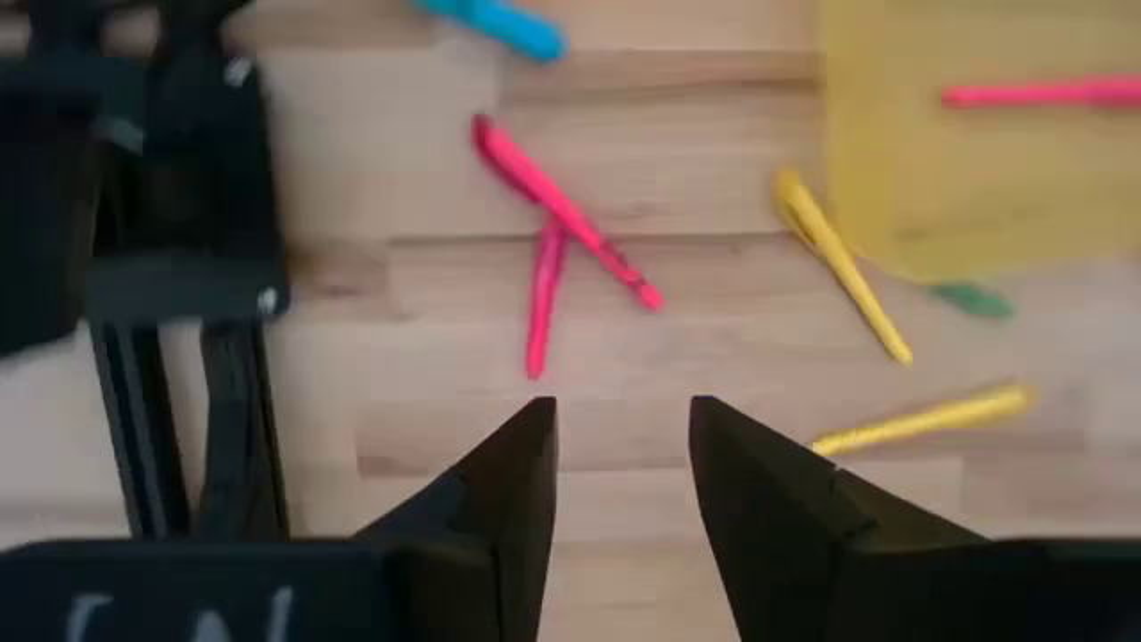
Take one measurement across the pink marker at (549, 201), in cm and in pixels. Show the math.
True span ≈ 13.7 cm
Opposite edges: (473, 123), (655, 309)
Span in pixels = sqrt((655 - 473)^2 + (309 - 123)^2) = 260 px
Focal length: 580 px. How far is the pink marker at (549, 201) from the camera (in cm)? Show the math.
Distance from the camera = focal length * true span / span in pixels = 580 * 13.7 / 260 = 30.6 cm
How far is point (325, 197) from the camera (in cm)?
29.8
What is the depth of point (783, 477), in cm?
7.2
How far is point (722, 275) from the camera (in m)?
0.322
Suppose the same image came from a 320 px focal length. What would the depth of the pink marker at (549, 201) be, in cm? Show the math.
Distance from the camera = focal length * true span / span in pixels = 320 * 13.7 / 260 = 16.9 cm
